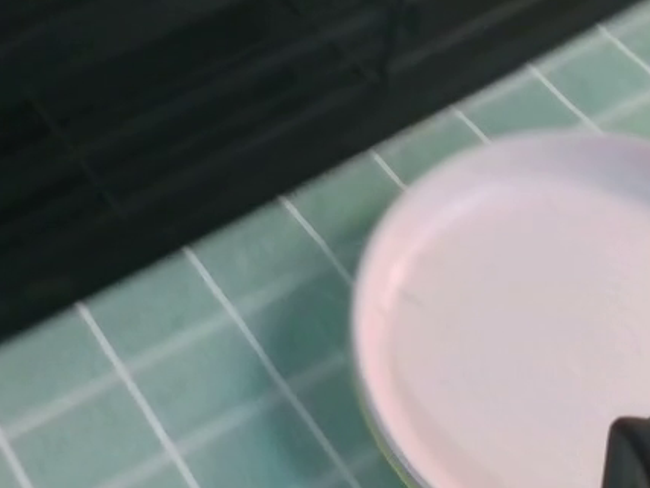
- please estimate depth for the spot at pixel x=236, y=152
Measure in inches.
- Its depth is about 15 in.
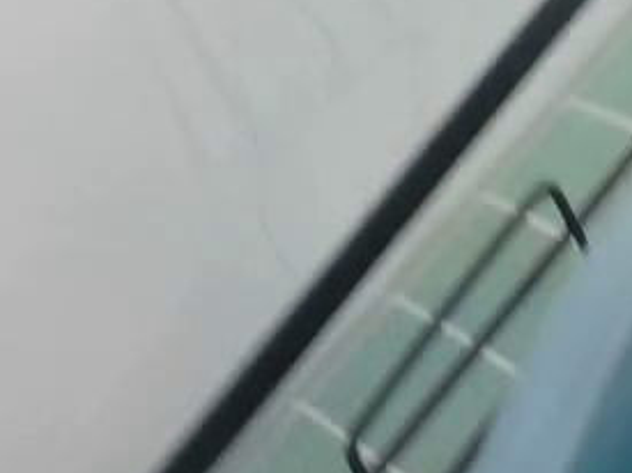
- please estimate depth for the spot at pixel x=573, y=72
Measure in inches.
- Its depth is about 21 in.
